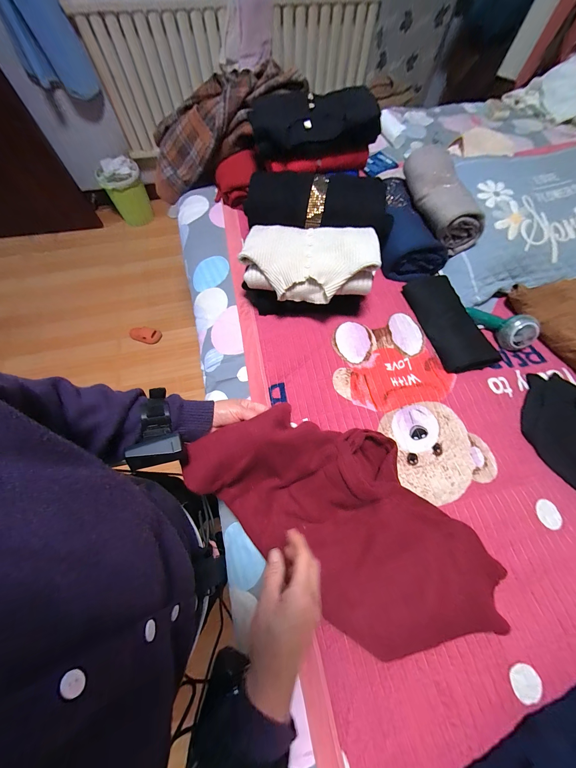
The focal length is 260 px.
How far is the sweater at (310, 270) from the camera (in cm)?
51.8
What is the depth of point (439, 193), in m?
0.558
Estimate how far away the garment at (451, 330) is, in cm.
54.3
